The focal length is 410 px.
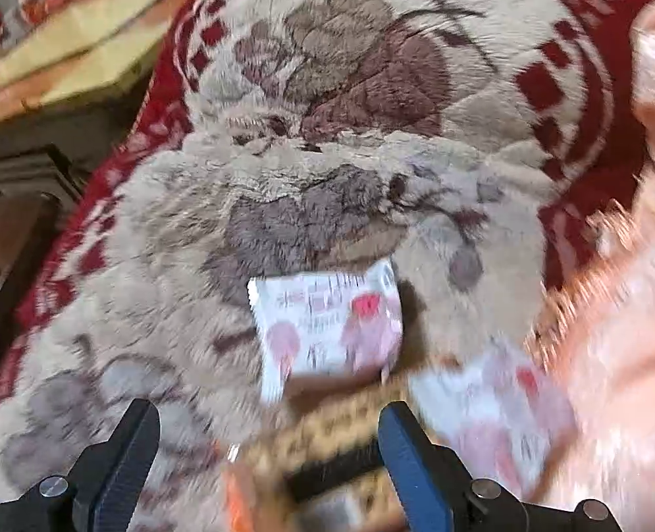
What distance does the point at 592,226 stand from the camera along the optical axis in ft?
0.788

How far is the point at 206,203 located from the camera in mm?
258

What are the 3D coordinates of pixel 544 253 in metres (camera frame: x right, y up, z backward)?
(0.131, 0.011, -0.221)

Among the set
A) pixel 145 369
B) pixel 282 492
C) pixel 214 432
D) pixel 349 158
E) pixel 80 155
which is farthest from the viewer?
pixel 80 155

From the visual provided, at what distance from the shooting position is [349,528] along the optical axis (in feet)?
0.433

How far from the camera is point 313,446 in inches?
5.96

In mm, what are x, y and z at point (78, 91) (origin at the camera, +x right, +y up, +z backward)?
(-304, 236, -413)

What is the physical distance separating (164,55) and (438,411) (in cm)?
40.5

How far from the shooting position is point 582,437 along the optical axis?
0.514ft

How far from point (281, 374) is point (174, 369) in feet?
0.213

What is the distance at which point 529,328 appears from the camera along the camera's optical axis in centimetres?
19.9

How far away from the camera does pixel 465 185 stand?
0.868 feet

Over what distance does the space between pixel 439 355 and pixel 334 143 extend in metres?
0.178

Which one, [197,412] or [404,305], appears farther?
[404,305]

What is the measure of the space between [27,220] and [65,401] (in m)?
0.197

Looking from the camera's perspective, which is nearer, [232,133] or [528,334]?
[528,334]

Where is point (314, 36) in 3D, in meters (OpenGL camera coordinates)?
(-0.004, 0.181, -0.283)

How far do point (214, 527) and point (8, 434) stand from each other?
145mm

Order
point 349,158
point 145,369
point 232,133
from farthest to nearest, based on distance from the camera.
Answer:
point 232,133, point 349,158, point 145,369

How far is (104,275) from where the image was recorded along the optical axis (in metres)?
0.239

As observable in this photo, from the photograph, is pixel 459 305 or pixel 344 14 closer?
pixel 459 305

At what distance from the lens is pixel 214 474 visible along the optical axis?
6.41 inches

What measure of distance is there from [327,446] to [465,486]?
0.087m
